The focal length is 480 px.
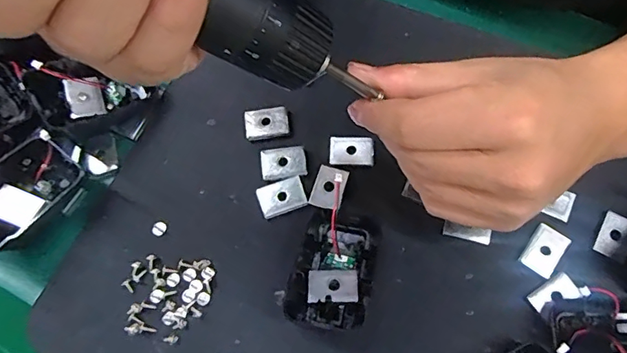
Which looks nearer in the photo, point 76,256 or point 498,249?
point 498,249

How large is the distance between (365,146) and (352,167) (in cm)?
1.7

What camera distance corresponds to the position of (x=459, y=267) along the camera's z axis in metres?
0.279

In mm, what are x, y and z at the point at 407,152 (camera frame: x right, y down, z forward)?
(41, -10, 208)

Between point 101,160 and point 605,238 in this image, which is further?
point 101,160

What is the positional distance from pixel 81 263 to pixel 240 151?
117mm

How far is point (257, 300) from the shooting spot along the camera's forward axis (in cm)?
28.6

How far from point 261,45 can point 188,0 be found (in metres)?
0.033

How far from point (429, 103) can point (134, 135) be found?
0.222 m

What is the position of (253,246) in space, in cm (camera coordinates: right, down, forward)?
(-3.6, 4.3, 29.7)

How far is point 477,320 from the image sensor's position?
26.8cm

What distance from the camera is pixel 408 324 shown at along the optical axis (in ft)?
0.889

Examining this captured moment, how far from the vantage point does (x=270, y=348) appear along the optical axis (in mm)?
276

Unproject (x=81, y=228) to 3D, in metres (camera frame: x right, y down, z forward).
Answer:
(-0.146, 0.034, 0.319)

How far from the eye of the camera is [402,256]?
28.4 centimetres

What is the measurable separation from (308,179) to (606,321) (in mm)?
185

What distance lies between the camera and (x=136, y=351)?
0.928 ft

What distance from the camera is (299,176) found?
12.00 inches

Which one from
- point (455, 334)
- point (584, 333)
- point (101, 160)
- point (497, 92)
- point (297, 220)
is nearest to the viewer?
point (497, 92)

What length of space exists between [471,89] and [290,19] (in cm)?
7.6

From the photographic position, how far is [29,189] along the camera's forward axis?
0.318 meters

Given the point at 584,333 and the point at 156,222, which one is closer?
the point at 584,333

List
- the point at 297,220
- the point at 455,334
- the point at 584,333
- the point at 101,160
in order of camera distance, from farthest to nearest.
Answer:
the point at 101,160
the point at 297,220
the point at 455,334
the point at 584,333
